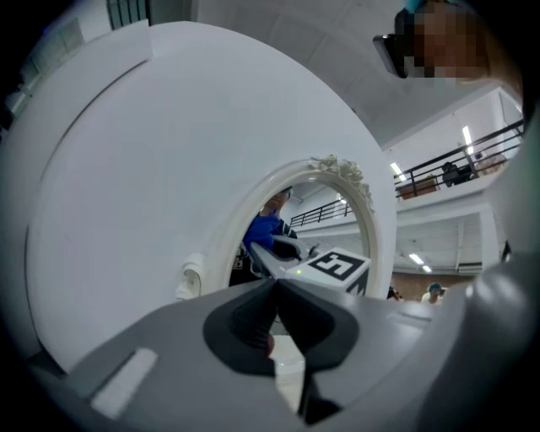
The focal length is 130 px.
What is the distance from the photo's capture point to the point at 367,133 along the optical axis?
1.998 ft

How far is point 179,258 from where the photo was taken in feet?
0.712

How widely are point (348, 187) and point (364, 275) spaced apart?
0.341 m

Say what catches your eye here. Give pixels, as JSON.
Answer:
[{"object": "mirror", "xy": [325, 220]}]

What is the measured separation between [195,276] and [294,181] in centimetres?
29.1

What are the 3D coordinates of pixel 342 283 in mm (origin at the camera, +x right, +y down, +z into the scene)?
(62, 58, 96)

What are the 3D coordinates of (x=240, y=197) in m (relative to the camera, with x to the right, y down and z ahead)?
(-0.068, -0.043, 0.266)

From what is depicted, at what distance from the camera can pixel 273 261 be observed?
0.634 feet

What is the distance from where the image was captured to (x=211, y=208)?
250mm

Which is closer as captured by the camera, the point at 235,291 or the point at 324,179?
the point at 235,291

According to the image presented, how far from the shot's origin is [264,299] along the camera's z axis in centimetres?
8.9

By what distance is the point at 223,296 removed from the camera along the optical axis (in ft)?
0.241

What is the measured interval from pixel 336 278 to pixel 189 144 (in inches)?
15.44

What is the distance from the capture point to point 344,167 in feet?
1.118

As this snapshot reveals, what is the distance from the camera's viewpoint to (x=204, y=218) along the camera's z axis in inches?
9.61

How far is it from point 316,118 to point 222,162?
0.429 meters

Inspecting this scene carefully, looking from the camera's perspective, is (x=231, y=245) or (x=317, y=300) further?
(x=231, y=245)

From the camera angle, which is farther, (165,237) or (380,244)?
(380,244)
